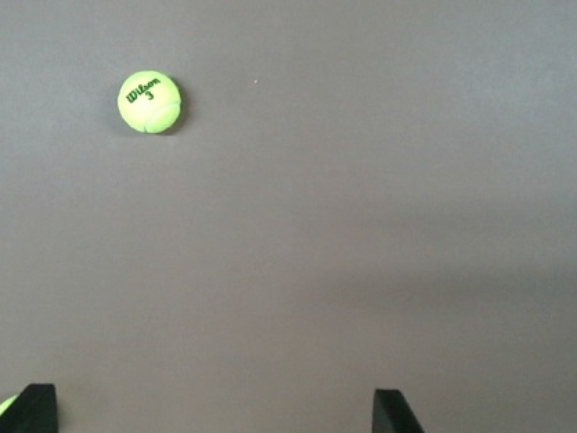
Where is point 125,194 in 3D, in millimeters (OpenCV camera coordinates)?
(-198, -27, 635)

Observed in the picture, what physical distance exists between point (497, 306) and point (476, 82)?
27.5 cm

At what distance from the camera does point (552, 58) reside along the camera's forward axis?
649 mm

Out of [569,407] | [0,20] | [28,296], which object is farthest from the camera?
[569,407]

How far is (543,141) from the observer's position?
0.661 m

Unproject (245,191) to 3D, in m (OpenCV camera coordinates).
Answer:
(-0.053, -0.030, 0.644)

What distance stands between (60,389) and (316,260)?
0.365m

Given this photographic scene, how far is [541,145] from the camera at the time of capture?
66.1 centimetres

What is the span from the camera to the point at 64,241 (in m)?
0.637

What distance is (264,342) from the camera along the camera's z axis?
67.1 centimetres

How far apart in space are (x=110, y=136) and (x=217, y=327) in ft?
0.877

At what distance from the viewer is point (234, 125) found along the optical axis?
63.3cm

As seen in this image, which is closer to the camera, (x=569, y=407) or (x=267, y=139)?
(x=267, y=139)

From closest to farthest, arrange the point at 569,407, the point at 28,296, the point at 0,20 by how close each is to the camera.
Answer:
the point at 0,20
the point at 28,296
the point at 569,407

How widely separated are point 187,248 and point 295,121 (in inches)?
7.90

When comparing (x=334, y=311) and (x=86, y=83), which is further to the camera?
(x=334, y=311)

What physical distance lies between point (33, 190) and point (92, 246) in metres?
0.097

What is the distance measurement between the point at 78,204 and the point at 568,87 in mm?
600

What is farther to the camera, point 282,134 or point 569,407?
point 569,407

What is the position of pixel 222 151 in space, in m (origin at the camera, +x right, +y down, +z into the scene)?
(-0.080, -0.077, 0.636)

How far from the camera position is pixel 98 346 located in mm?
658

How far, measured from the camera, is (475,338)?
0.687 meters

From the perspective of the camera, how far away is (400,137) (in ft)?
2.126
